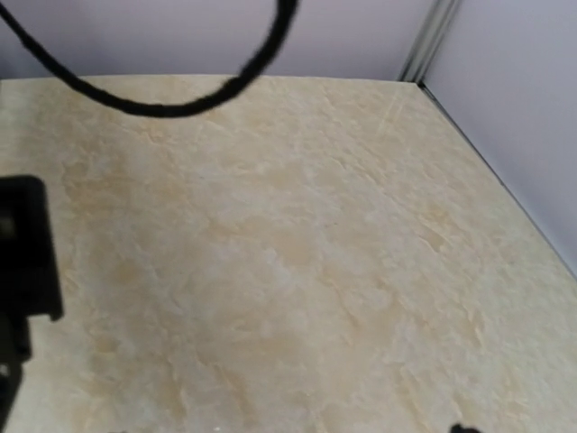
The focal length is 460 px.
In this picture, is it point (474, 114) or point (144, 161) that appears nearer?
point (144, 161)

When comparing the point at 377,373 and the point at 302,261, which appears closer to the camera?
the point at 377,373

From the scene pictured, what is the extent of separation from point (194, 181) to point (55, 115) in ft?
0.631

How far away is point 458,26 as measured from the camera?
73.8 centimetres

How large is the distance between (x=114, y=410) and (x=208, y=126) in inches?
14.00

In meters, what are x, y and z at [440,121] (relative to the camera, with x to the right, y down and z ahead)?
(0.257, -0.157, 0.725)

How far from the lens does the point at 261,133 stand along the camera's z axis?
576mm

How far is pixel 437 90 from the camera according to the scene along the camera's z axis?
807 mm

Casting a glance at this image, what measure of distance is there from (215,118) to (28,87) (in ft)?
0.803

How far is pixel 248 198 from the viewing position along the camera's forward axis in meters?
0.493

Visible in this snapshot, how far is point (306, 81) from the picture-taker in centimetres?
69.9

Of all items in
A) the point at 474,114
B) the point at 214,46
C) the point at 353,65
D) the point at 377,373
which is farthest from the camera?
the point at 353,65

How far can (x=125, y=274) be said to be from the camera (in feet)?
1.282

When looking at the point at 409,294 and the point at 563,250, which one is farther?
the point at 563,250

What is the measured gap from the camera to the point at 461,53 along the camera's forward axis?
74.2cm

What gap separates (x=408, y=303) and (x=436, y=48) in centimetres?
54.3

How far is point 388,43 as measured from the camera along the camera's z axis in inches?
30.91

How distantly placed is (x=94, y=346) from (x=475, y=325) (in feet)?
1.204

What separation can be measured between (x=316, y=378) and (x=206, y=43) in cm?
50.8

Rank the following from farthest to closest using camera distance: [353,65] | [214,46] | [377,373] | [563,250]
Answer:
1. [353,65]
2. [214,46]
3. [563,250]
4. [377,373]

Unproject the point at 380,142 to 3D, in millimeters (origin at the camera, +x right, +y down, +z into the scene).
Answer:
(135, -105, 634)

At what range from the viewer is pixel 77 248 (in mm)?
395

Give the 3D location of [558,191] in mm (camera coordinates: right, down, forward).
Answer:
(394, -36, 602)
